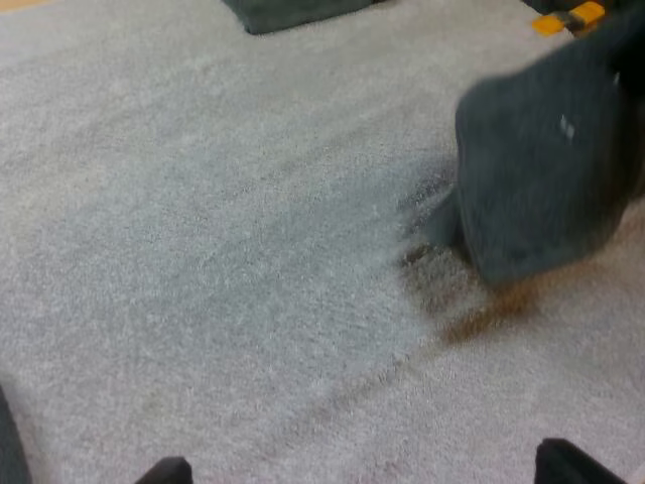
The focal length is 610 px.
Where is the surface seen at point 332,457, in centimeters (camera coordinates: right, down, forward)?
(-0.2, 11.2, 33.4)

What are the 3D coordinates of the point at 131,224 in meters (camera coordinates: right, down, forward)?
(-0.136, -0.018, 0.410)

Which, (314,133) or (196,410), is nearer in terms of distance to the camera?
(196,410)

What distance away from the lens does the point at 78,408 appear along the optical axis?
33.8 centimetres

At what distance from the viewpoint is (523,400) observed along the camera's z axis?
1.199 ft

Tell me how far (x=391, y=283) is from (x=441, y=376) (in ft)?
0.23

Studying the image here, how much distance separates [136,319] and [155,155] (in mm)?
135

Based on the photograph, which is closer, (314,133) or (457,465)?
(457,465)

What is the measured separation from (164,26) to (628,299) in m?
0.43

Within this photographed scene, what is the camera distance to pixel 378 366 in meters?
0.37

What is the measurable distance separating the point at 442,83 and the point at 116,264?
1.033 feet

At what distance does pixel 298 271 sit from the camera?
0.40 m

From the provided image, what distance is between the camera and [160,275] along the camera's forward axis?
390 millimetres

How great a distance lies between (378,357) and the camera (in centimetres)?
37.2

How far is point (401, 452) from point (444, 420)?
32 millimetres

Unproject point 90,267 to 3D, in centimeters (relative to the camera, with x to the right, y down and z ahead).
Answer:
(-15.4, 1.0, 38.8)

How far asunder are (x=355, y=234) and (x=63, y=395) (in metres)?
0.20

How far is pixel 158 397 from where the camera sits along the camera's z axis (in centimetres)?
34.4

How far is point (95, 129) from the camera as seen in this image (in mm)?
455

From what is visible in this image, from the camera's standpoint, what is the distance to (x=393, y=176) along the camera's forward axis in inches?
18.18
